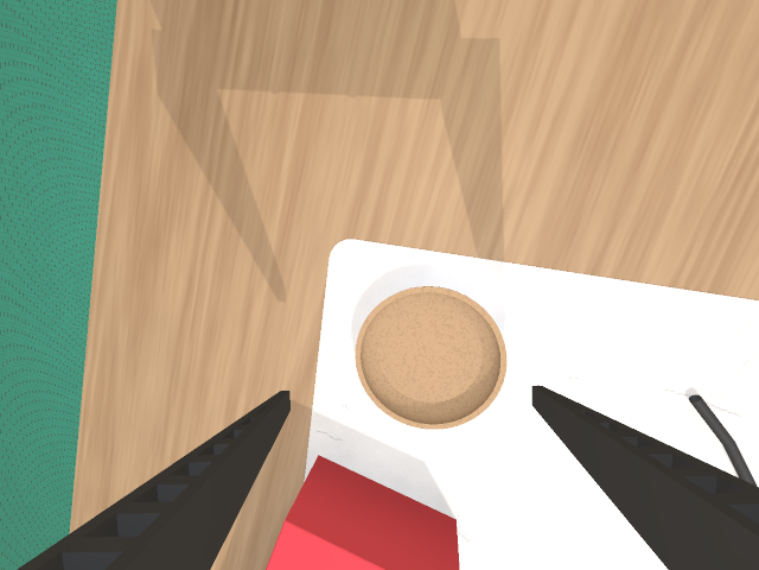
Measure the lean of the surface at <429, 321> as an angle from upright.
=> approx. 90°
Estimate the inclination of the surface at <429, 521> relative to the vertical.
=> approx. 0°
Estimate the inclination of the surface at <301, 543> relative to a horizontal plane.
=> approx. 0°
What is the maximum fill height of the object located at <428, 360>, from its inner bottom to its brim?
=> approx. 0.009 m
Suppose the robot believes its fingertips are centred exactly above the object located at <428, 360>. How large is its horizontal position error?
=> approx. 0.010 m
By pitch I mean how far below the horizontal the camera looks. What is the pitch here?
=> approx. 77°
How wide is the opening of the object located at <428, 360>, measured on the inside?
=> approx. 0.069 m
